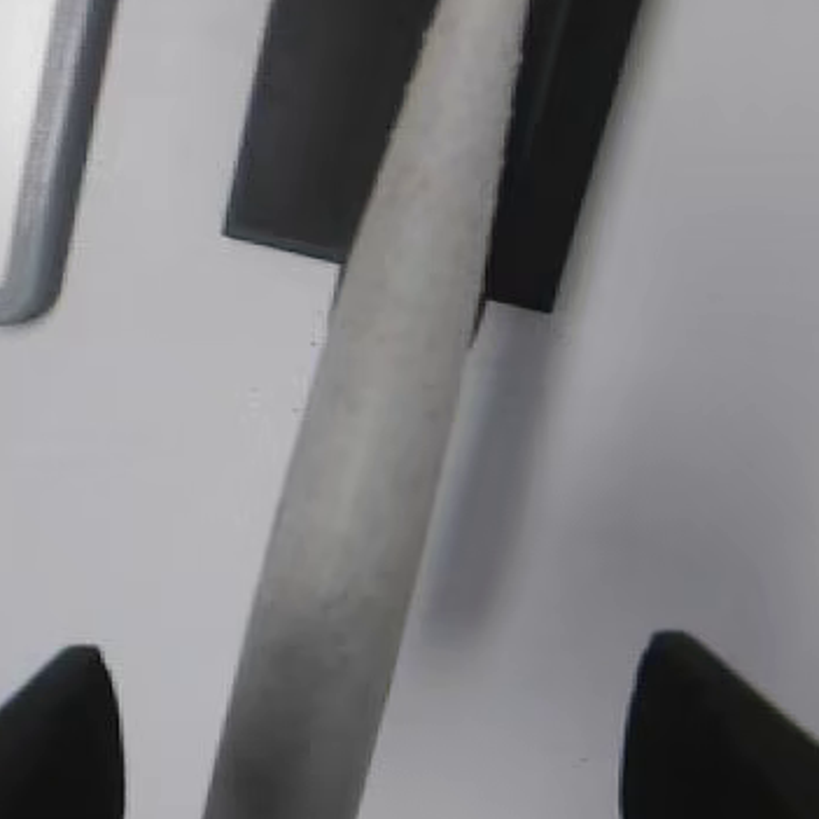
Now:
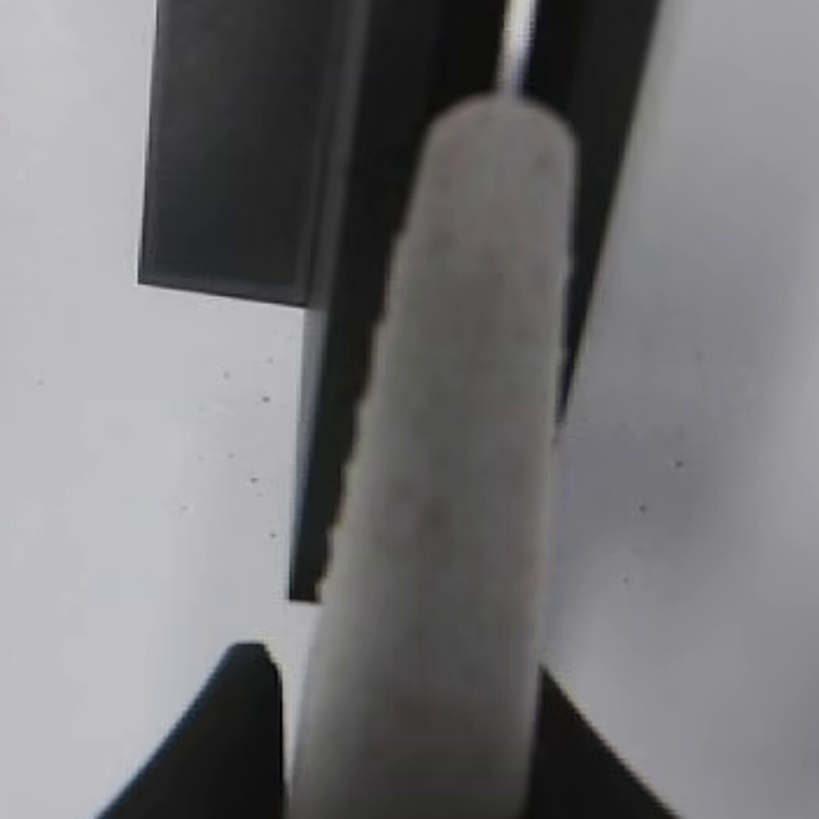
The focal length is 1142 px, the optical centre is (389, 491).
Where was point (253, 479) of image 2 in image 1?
[297, 406]
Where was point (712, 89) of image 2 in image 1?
[670, 116]
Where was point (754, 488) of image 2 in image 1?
[701, 442]
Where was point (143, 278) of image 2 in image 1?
[226, 232]
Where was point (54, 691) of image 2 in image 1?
[120, 579]
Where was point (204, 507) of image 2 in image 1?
[256, 427]
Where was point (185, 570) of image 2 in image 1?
[237, 480]
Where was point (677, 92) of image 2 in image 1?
[644, 116]
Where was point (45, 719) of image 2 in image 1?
[110, 604]
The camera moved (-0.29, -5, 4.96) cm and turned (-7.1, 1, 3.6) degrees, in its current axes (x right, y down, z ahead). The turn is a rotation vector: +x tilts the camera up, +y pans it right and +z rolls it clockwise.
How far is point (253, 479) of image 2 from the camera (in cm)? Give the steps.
Match in image 1: (297, 406)
Lens distortion: small
With the camera's turn undone = (297, 406) rotated by (7.1, -1, -3.6) degrees = (265, 268)
Parallax in y = 268 - 479 = -211 px
Pixels from centre = 268 - 491 = -223 px
Depth = (focal length × move down - pixels from centre × move ahead) / parallax = (1142 × (-5) - (-223) × 4.96) / (-211) = (-5710 - (-1106.08)) / (-211) = -4603.92 / (-211) = 21.8 cm
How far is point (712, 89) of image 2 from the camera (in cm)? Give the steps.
Match in image 1: (670, 116)
Lens distortion: small
With the camera's turn undone = (670, 116) rotated by (7.1, -1, -3.6) degrees = (633, -64)
Parallax in y = -64 - 89 = -153 px
Pixels from centre = -64 - 491 = -555 px
Depth = (focal length × move down - pixels from centre × move ahead) / parallax = (1142 × (-5) - (-555) × 4.96) / (-153) = (-5710 - (-2752.8)) / (-153) = -2957.2 / (-153) = 19.3 cm
